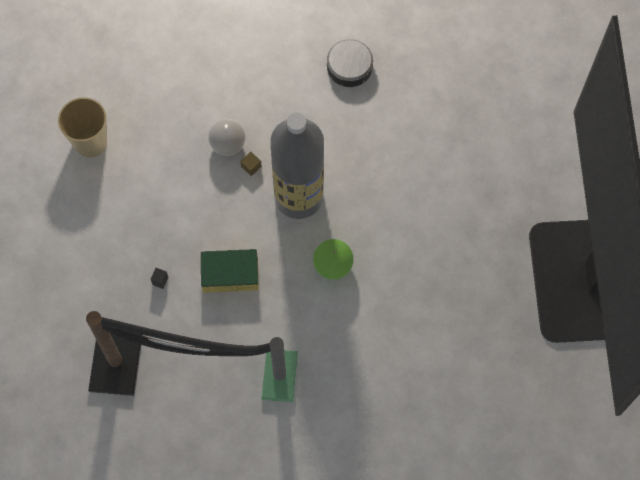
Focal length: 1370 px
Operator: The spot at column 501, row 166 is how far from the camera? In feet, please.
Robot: 8.1 ft
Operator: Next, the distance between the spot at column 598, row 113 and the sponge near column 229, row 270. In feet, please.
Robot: 2.2 ft
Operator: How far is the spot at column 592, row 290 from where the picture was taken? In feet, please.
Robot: 7.7 ft
